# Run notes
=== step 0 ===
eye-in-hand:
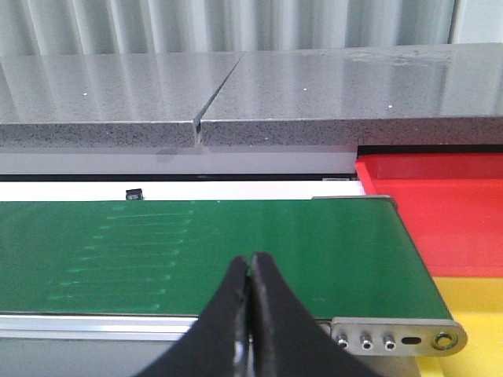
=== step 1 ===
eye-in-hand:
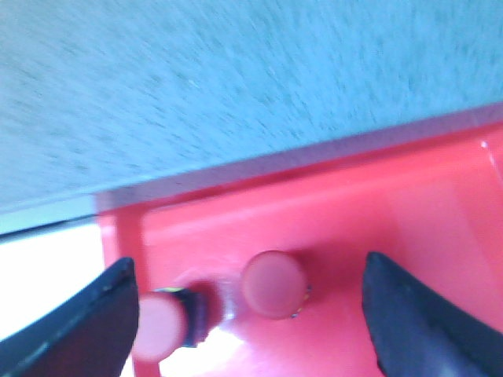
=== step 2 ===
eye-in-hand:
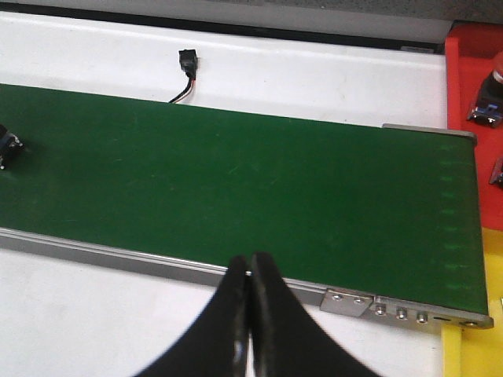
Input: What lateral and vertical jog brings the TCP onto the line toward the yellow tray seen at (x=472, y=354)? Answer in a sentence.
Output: The in-plane displacement between the gripper axis and the yellow tray seen at (x=472, y=354) amounts to 0.176 metres to the right and 0.172 metres down.
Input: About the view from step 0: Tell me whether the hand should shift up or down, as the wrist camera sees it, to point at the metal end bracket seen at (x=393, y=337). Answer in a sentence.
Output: In my own camera frame, to point at the metal end bracket seen at (x=393, y=337) I have to go down.
